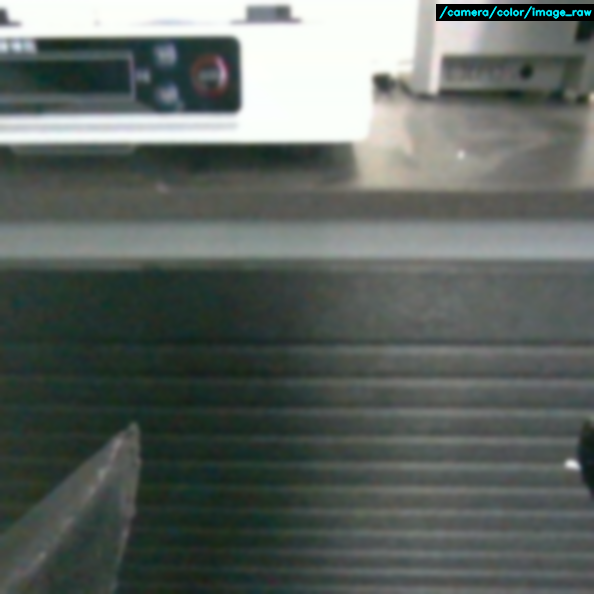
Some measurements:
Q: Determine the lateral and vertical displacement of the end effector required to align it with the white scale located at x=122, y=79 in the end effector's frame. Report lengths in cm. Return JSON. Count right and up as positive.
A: {"right_cm": -10.4, "up_cm": 4.2}
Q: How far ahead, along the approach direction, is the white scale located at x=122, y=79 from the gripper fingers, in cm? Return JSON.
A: {"result_cm": 21.6}
